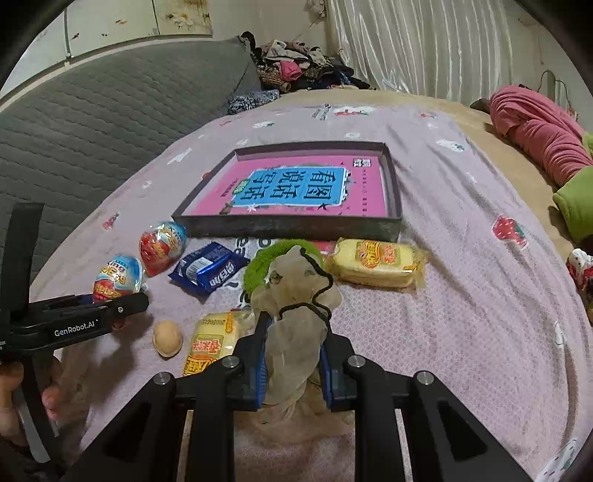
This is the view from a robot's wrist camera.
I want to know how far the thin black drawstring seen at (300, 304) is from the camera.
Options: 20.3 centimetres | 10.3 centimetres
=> 10.3 centimetres
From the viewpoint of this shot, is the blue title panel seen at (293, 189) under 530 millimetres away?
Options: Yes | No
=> Yes
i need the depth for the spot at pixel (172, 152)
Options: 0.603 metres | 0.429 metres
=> 0.603 metres
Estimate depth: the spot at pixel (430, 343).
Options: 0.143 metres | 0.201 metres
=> 0.143 metres
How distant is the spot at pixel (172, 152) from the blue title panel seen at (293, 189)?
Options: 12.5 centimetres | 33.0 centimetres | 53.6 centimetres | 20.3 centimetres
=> 53.6 centimetres
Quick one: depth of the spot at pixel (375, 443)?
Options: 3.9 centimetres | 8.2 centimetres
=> 3.9 centimetres
